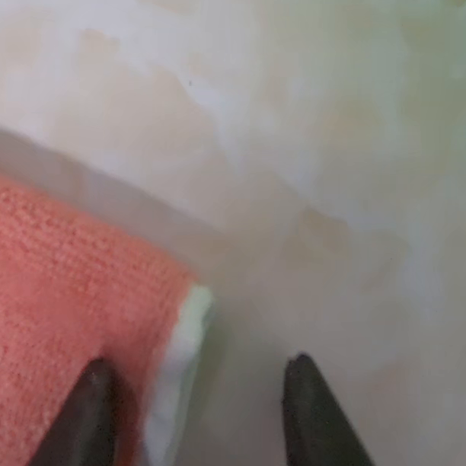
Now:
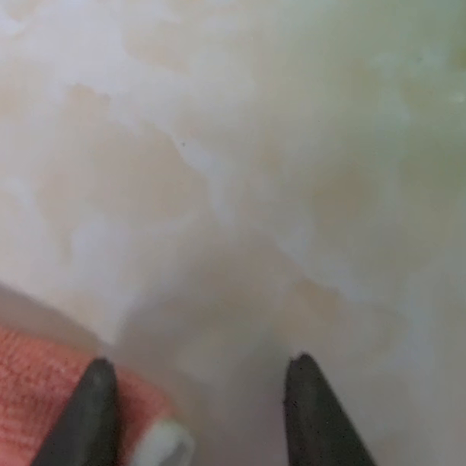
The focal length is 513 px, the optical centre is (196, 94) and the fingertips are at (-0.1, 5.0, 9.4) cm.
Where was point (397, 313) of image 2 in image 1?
[401, 240]
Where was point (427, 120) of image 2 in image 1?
[424, 55]
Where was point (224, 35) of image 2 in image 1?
out of view
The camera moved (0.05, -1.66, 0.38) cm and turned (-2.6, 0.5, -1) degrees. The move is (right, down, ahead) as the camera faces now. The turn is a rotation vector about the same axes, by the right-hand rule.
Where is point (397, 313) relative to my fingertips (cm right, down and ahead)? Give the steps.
Same point in image 1: (401, 240)
Lens distortion: small
Corrected for the turn = (401, 240) rotated by (2.6, -0.5, 1) degrees = (391, 218)
Shift in y = 218 - 313 = -95 px
Pixels from centre = 218 - 94 = 124 px
Depth = (focal length * move down - pixels from centre * move ahead) / shift = (513 * (-1.66) - 124 * 0.38) / (-95) = (-851.58 - 47.12) / (-95) = -898.7 / (-95) = 9.5 cm
Right of the camera ≈ 3.7 cm
Down from the camera ≈ 3.8 cm
From the fingertips = (right, down, depth) - fingertips = (3.7, 3.8, 9.5) - (-0.1, 5.0, 9.4) = (3.8, -1.2, 0.1) cm
Is that point where the fingertips would close? maybe
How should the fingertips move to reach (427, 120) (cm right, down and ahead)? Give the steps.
Same point in image 1: (424, 55)
Lens distortion: small
Corrected for the turn = (424, 55) rotated by (2.6, -0.5, 1) degrees = (420, 36)
Shift in y = 36 - 120 = -84 px
Pixels from centre = 36 - 94 = -58 px
Depth = (focal length * move down - pixels from centre * move ahead) / shift = (513 * (-1.66) - (-58) * 0.38) / (-84) = (-851.58 - (-22.04)) / (-84) = -829.54 / (-84) = 9.9 cm
Right of the camera = (x - centre x) * depth / focal length = (427 - 196) * 9.9 / 513 = 4.5 cm
Down from the camera = (y - centre y) * depth / focal length = (120 - 94) * 9.9 / 513 = 0.5 cm
From the fingertips = (right, down, depth) - fingertips = (4.5, 0.5, 9.9) - (-0.1, 5.0, 9.4) = (4.6, -4.5, 0.5) cm
Is that point where the fingertips would close? no
